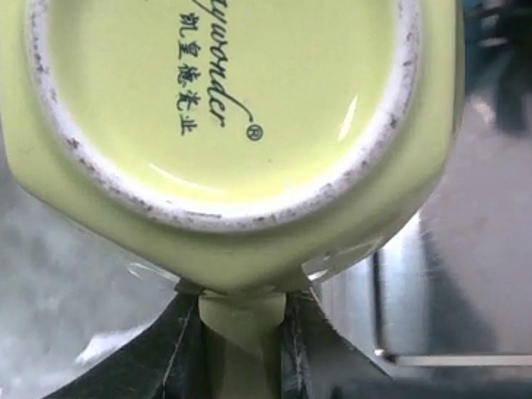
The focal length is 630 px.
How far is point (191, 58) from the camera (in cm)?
8.0
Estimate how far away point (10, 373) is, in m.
0.29
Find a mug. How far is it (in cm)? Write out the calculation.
Location: (229, 89)
Endpoints: (6, 145), (451, 145)
Apparent span = 451 - 6 = 445 px
Actual span ≈ 5.8 cm
Depth = focal length * actual span / apparent span = 630 * 5.8 / 445 = 8.2 cm
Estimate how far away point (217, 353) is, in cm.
11.5
